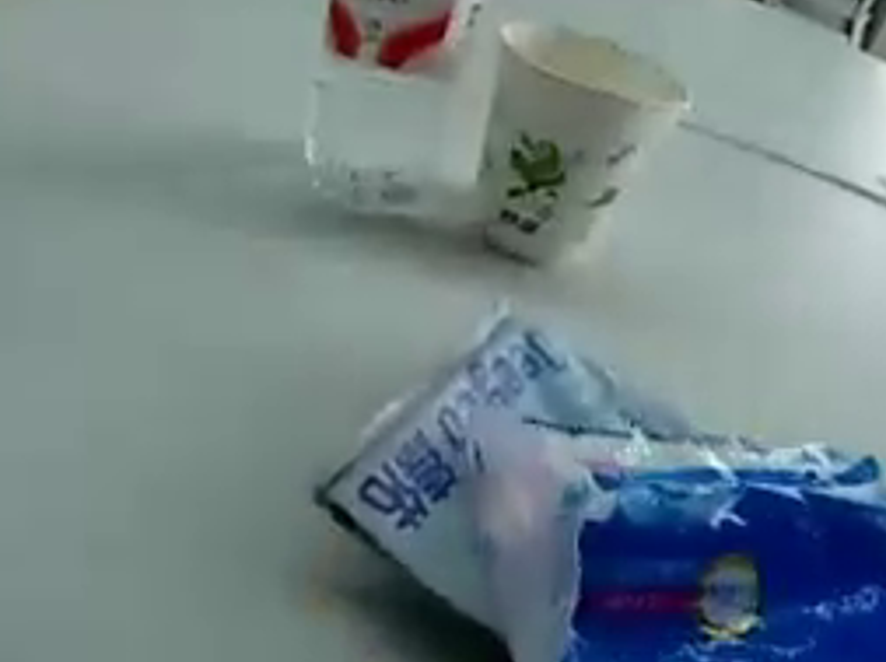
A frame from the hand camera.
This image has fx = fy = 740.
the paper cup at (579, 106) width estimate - 5.6 centimeters
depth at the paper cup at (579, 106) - 23.6 centimeters
